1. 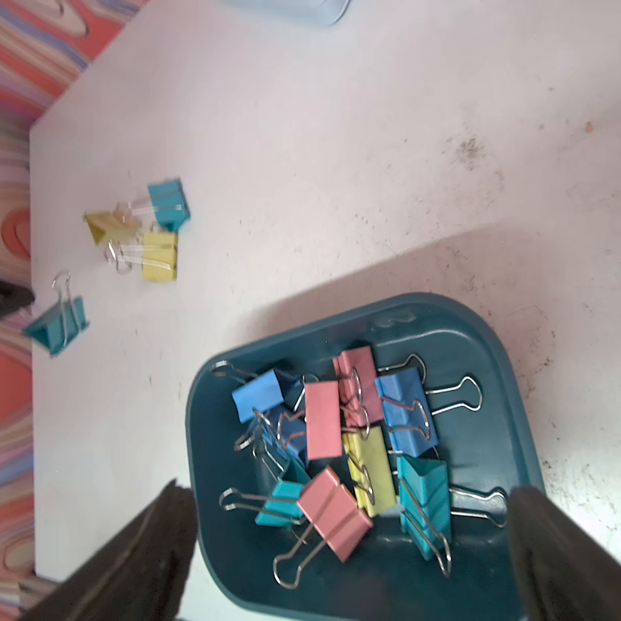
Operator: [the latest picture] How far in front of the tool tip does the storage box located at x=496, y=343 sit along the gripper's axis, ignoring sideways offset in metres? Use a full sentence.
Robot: For the fingertips to be even with the storage box located at x=496, y=343, the arm must advance 0.085m.
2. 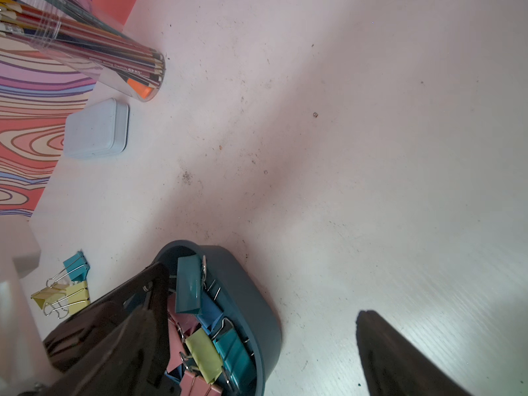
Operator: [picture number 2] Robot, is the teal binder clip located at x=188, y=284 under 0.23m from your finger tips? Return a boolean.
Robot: True
